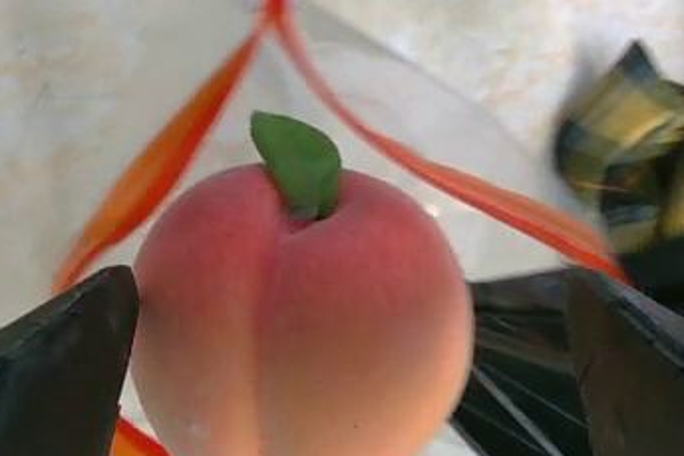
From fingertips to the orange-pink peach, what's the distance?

0.017 meters.

